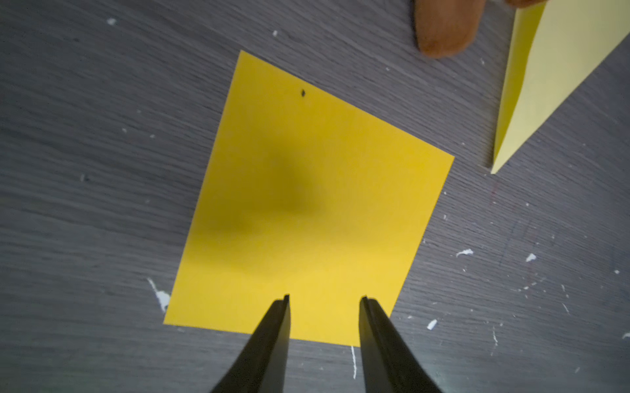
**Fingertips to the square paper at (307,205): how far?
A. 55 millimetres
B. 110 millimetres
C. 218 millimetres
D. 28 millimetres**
A

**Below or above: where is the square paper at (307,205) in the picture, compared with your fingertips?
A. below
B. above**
B

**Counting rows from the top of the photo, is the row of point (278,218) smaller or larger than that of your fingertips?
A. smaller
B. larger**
A

